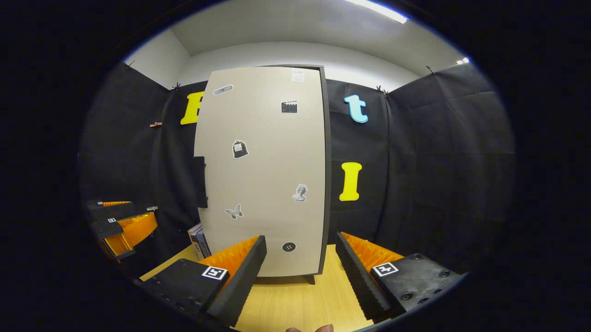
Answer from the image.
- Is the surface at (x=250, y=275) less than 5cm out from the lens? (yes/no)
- no
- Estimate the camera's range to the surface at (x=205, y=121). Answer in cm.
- around 22.1cm
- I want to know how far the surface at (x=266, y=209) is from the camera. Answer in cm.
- around 26.2cm
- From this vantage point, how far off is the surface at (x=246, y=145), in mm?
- around 245mm
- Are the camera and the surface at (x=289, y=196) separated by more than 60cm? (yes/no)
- no
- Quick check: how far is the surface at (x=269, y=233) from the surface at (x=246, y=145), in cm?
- around 20.6cm
